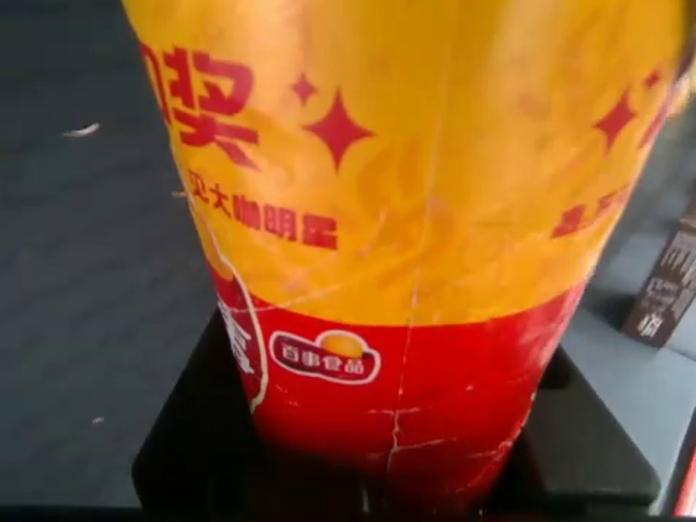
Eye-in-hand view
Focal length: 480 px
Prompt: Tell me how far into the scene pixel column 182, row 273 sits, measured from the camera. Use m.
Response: about 0.280 meters

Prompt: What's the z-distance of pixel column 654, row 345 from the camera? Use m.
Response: about 0.479 meters

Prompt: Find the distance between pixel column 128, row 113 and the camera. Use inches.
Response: about 8.4 inches

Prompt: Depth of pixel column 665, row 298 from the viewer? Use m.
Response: about 0.453 meters

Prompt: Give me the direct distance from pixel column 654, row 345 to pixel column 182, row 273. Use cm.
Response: about 45.1 centimeters

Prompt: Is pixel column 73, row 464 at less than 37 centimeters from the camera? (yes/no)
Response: yes

